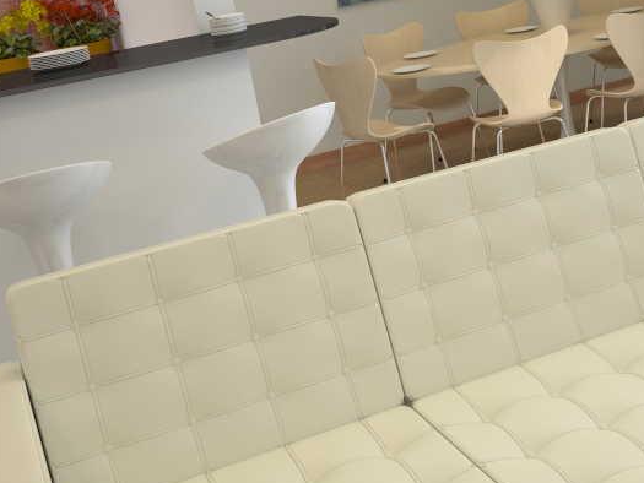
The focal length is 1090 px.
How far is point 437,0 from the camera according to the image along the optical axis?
735 cm

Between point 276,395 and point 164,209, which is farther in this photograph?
point 164,209

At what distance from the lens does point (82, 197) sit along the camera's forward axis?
10.7 ft

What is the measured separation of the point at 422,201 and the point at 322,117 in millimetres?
906

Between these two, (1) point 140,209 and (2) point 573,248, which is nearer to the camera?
(2) point 573,248

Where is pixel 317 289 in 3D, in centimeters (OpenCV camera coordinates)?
(-1, 11, 251)

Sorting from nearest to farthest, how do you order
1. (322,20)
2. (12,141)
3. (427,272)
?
(427,272), (12,141), (322,20)

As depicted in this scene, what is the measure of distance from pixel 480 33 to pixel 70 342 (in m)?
4.96

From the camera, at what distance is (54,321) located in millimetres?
2363

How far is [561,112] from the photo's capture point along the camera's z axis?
6.34 metres

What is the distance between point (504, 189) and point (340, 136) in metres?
4.73

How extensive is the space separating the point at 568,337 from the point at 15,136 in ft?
6.46

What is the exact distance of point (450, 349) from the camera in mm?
2590

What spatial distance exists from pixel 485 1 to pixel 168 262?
5530 millimetres

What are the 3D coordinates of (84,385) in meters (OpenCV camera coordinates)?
(-0.50, 0.30, 2.37)

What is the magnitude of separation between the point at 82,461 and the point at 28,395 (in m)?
0.19

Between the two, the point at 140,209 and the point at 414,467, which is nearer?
the point at 414,467

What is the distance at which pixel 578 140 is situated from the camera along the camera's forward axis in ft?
8.92

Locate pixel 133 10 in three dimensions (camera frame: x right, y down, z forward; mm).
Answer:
(-982, -1209, 5726)

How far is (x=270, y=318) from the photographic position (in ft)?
8.13

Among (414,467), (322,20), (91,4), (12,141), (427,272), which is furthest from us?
(91,4)

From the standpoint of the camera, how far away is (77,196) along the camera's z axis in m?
3.24

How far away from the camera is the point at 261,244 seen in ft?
8.14
